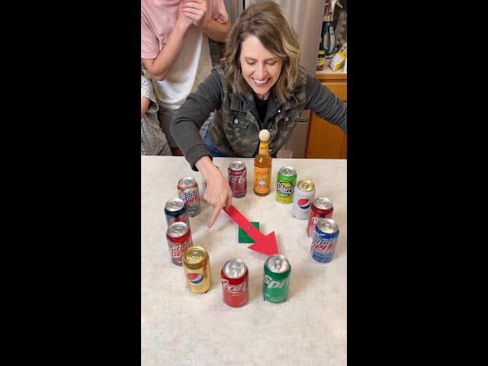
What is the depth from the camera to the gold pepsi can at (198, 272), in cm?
80.4
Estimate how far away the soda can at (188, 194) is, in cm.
105.2
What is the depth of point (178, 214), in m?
0.953
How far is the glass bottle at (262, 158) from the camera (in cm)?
111.7
